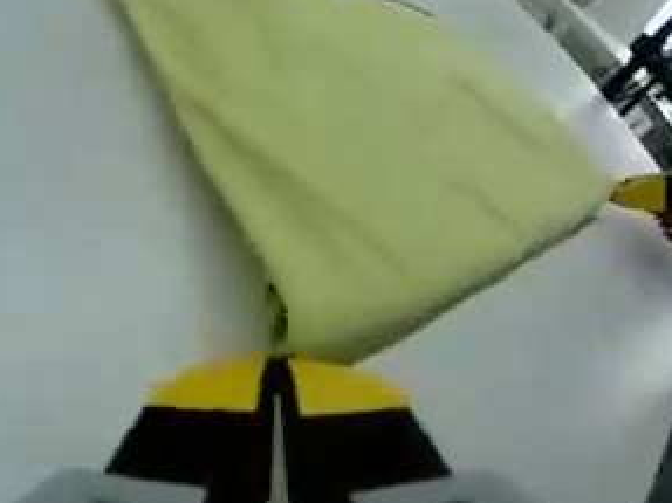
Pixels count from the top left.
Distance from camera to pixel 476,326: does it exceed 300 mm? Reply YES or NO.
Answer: NO.
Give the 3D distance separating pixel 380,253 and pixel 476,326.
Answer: approx 61 mm
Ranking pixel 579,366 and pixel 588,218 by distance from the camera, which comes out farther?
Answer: The more distant is pixel 588,218.
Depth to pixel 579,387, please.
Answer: About 223 mm.
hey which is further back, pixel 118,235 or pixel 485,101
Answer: The more distant is pixel 485,101.
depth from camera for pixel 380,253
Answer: Pixel 380,253 sits about 172 mm away.
